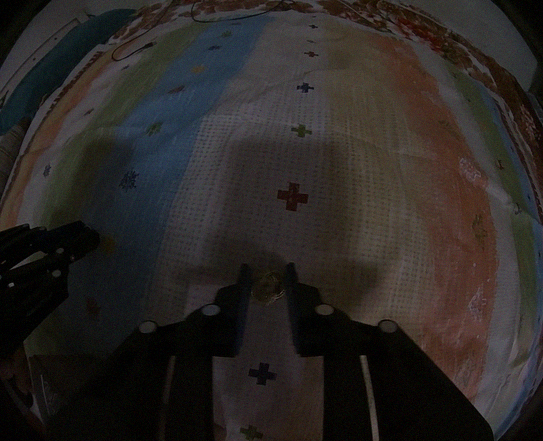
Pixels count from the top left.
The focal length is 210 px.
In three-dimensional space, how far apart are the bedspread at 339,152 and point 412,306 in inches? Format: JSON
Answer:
{"answer_in": 4.8}
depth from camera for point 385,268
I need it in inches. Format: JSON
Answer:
{"answer_in": 4.6}
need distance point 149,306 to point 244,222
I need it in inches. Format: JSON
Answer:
{"answer_in": 3.4}
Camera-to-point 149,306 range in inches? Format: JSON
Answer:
{"answer_in": 4.5}
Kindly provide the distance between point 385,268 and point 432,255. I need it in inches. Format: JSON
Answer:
{"answer_in": 1.9}
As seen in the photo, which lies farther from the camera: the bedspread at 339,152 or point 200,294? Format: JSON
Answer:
{"answer": "bedspread at 339,152"}
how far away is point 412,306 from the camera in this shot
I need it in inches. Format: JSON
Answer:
{"answer_in": 4.3}
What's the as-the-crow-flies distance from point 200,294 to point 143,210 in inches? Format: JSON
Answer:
{"answer_in": 3.1}
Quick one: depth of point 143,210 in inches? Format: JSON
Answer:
{"answer_in": 5.4}
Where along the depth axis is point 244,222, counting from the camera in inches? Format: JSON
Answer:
{"answer_in": 5.1}
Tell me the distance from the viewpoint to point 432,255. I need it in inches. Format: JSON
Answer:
{"answer_in": 4.7}
